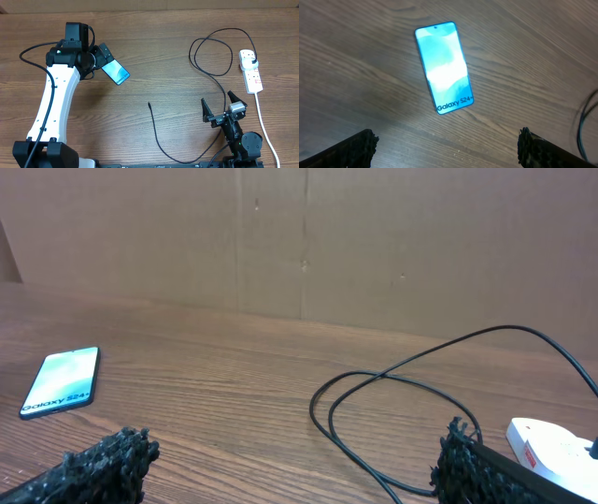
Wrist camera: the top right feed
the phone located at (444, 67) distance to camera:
27 centimetres
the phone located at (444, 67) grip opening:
8 centimetres
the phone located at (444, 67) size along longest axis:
16 centimetres
